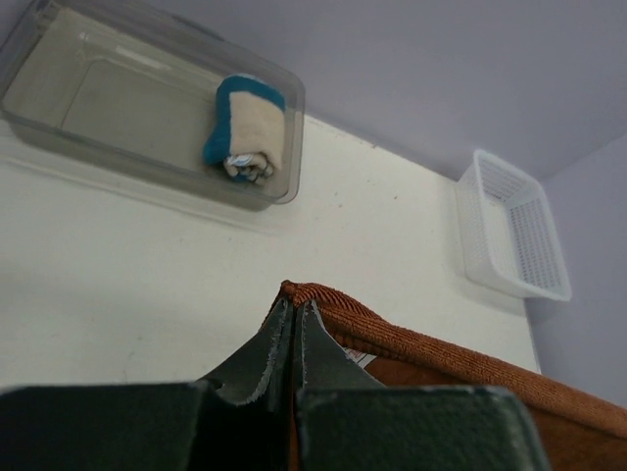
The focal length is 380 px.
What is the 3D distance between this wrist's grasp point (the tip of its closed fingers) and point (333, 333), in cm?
2.0

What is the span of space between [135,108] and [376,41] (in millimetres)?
438

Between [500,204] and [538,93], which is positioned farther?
[500,204]

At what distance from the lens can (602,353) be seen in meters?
0.81

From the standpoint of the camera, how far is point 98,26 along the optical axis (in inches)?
25.73

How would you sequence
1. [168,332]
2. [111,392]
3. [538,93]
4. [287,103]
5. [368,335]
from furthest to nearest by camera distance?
[538,93], [287,103], [168,332], [368,335], [111,392]

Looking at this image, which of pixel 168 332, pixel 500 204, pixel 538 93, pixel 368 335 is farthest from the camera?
pixel 500 204

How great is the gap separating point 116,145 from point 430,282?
0.64 meters

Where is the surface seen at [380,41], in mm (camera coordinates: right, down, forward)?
(110, -357, 689)

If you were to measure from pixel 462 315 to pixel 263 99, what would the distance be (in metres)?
0.59

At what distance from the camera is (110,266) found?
51.6 cm

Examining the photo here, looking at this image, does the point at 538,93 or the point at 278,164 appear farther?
the point at 538,93

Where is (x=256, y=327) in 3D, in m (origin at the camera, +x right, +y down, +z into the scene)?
(-0.097, 0.134, 0.581)

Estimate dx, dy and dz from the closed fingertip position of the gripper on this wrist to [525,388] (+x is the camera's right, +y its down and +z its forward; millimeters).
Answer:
(110, 49, 39)

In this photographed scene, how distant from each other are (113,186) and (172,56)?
293 mm

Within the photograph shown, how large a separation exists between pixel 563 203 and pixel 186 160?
35.91 inches

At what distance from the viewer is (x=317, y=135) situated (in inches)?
32.39

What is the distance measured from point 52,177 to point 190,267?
0.23 meters

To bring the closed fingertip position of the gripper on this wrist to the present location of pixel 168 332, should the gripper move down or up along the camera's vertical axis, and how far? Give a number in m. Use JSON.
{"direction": "down", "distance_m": 0.103}

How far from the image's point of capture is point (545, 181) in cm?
102.7

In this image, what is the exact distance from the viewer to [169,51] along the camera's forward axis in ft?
2.27

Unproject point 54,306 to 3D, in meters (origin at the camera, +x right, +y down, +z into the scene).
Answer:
(-0.328, 0.084, 0.466)

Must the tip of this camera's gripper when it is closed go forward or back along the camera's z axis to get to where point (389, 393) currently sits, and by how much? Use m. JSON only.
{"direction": "back", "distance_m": 0.115}

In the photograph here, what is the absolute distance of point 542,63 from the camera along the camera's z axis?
2.361 ft

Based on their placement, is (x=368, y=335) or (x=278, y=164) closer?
(x=368, y=335)

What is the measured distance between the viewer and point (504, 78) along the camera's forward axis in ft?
2.47

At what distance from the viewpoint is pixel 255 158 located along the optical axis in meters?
0.61
